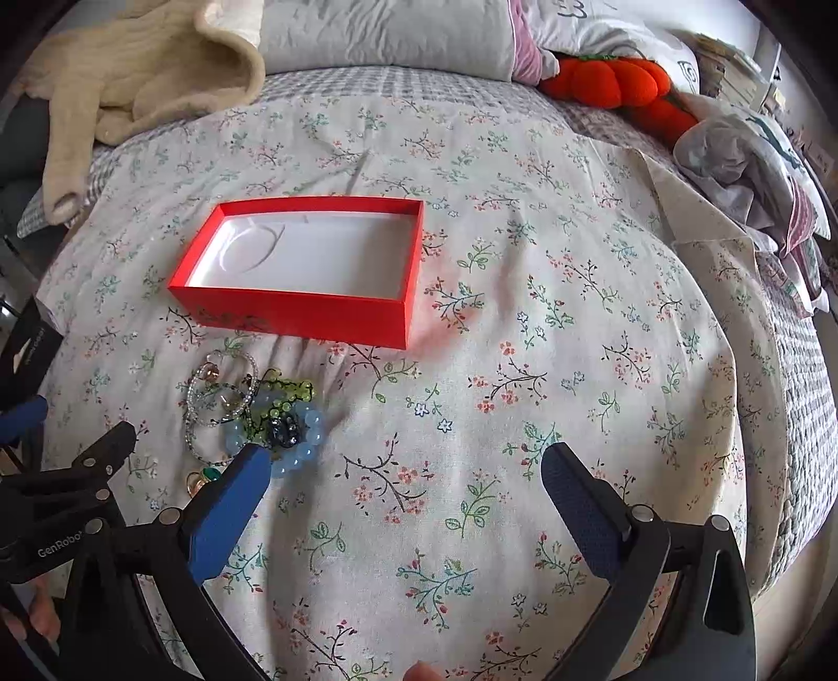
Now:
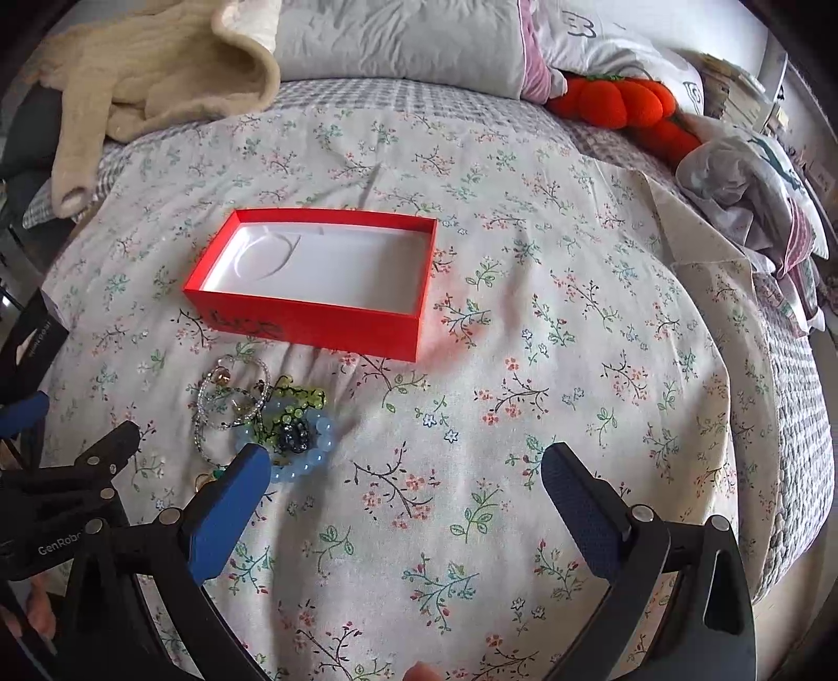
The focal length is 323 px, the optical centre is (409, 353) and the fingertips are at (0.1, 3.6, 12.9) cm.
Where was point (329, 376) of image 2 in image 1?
[317, 367]
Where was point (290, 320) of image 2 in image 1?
[277, 312]
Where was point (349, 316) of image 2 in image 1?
[336, 304]
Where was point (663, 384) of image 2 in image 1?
[667, 366]
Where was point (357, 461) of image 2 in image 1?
[348, 454]
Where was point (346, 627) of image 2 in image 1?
[341, 626]
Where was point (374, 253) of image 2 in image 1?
[360, 239]
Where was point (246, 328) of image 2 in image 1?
[234, 322]
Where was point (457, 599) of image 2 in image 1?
[454, 595]
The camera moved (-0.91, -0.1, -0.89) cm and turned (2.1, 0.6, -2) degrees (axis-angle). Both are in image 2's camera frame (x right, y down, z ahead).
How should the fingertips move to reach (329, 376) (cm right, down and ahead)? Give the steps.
Match in image 1: (317, 367)
Lens distortion: small
Without the rotation = (317, 367) rotated by (-2.1, -0.6, 2) degrees = (312, 376)
Parallax in x = 312 − 329 = -17 px
Pixels from centre = 312 − 409 = -97 px
Depth = (focal length × move right − pixels from centre × move ahead) / parallax = (323 × (-0.91) − (-97) × (-0.89)) / (-17) = (-293.93 − 86.33) / (-17) = -380.26 / (-17) = 22.4 cm
Right of the camera ≈ -5.7 cm
Down from the camera ≈ 1.6 cm
Offset = (right, down, depth) − fingertips = (-5.7, 1.6, 22.4) − (0.1, 3.6, 12.9) = (-5.8, -2.0, 9.5) cm
Is that point where the fingertips would close? no
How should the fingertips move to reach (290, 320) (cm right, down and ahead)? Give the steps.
Match in image 1: (277, 312)
Lens distortion: too large to triangulate
Depth ≈ 20.8 cm
Right of the camera ≈ -8.1 cm
Down from the camera ≈ -2.2 cm
Offset = (right, down, depth) − fingertips = (-8.1, -2.2, 20.8) − (0.1, 3.6, 12.9) = (-8.2, -5.8, 7.9) cm
Is that point where the fingertips would close? no
